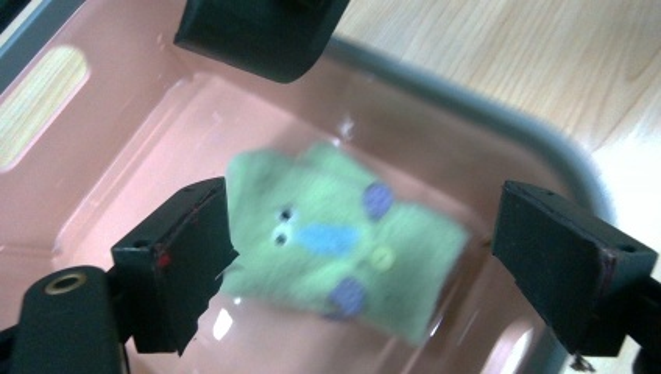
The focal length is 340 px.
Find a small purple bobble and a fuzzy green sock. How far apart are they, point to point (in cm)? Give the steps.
Small purple bobble: at (378, 197), depth ≈ 15.2 cm
Fuzzy green sock: at (349, 253), depth ≈ 14.7 cm
Difference in the image plane ≈ 2.8 cm
Depth difference = 15.2 − 14.7 = 0.5 cm
Straight-line distance = √(difference in the image plane² + depth difference²) = √(2.8² + 0.5²) = 2.8 cm
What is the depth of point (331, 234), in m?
0.15
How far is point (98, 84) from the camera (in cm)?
20.8
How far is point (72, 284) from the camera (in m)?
0.06
